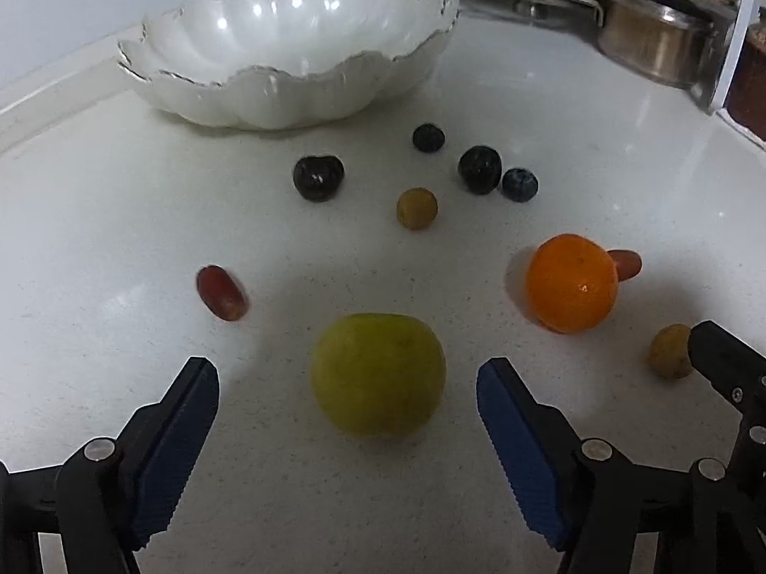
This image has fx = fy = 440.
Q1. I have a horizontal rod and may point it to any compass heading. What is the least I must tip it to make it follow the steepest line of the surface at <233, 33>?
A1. around 47 degrees

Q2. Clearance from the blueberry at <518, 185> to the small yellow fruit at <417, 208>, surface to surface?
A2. around 0.050 meters

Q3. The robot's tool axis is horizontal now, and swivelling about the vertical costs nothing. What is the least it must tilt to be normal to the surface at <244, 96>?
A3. around 24 degrees

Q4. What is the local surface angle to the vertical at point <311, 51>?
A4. around 84 degrees

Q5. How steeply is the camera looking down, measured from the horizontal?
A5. around 52 degrees

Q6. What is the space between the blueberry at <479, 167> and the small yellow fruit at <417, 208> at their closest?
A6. around 0.032 meters

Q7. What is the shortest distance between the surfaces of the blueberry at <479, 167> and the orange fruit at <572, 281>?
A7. around 0.072 meters

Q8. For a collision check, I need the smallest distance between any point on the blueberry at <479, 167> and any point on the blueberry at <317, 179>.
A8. around 0.069 meters

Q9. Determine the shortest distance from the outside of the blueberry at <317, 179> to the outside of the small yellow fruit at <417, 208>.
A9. around 0.038 meters

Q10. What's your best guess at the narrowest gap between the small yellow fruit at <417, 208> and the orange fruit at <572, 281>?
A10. around 0.062 meters

